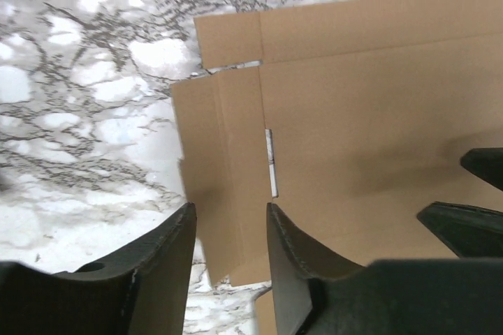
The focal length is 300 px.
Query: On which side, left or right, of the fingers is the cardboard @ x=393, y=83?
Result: Right
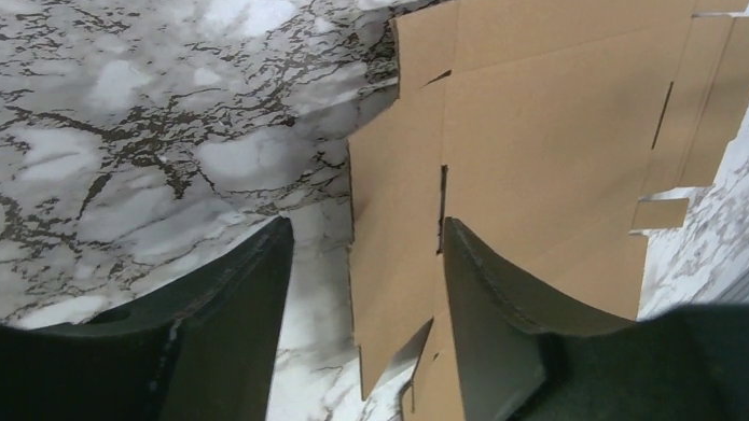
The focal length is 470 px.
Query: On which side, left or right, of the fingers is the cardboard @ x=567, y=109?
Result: Right
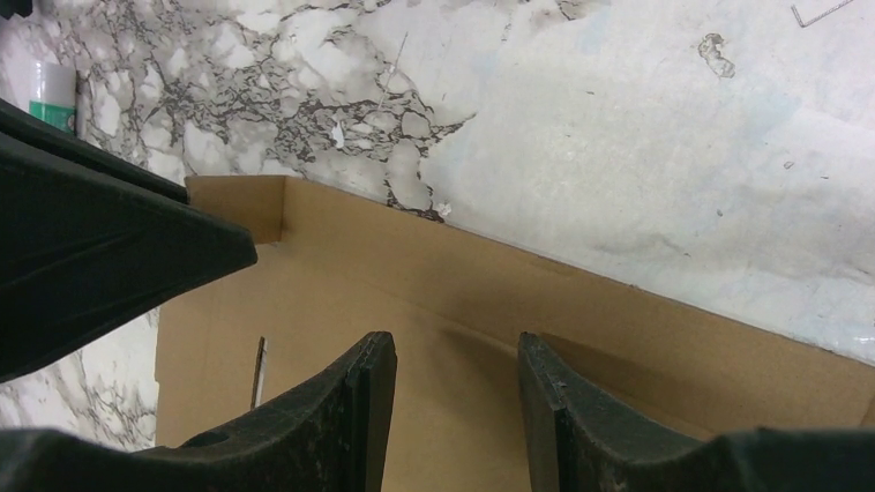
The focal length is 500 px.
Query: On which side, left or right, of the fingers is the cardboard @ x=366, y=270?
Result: Left
